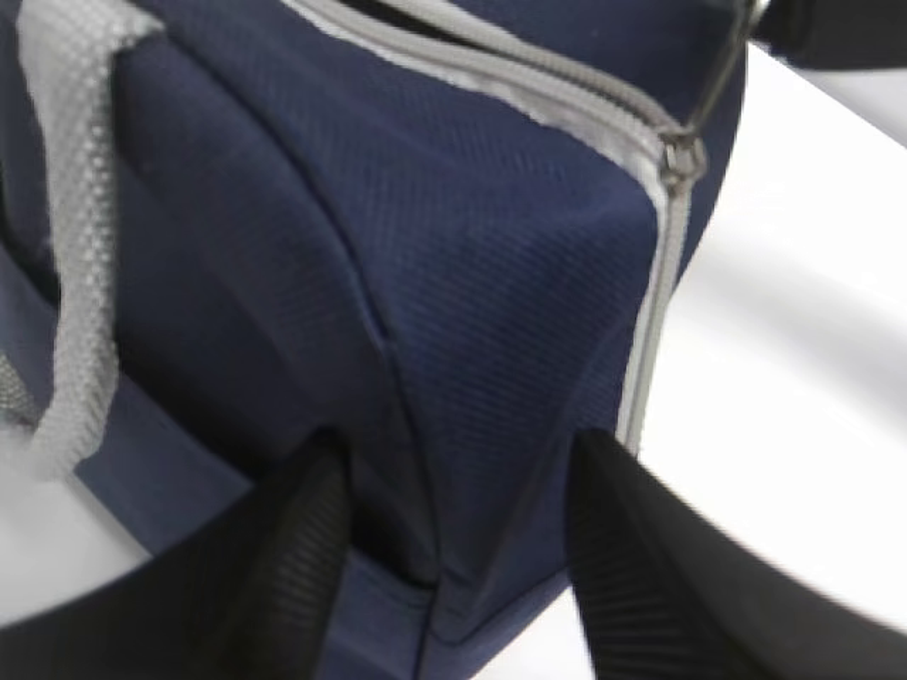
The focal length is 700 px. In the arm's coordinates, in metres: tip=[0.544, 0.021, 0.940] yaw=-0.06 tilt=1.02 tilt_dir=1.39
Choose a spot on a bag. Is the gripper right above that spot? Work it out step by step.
Bag: pixel (427, 284)
Spot straight below the gripper: (469, 522)
Error right in the picture ≈ -0.016 m
Error up in the picture ≈ 0.013 m
Picture right, in the arm's axes = (cos(yaw), sin(yaw)) = (cos(-0.06), sin(-0.06)) = (0.998, -0.060)
Picture up, in the arm's axes = (-sin(yaw), cos(yaw)) = (0.060, 0.998)
Move = error right * picture right + error up * picture up = -0.016 * (0.998, -0.060) + 0.013 * (0.060, 0.998) = (-0.015, 0.014) m
Target = tip + move = (0.544, 0.021) + (-0.015, 0.014) = (0.529, 0.035) m
Length of the move = sqrt((-0.015)^2 + 0.014^2) = 0.021 m
Lined up (within 0.02 m)? 0.021 >= 0.02, so no
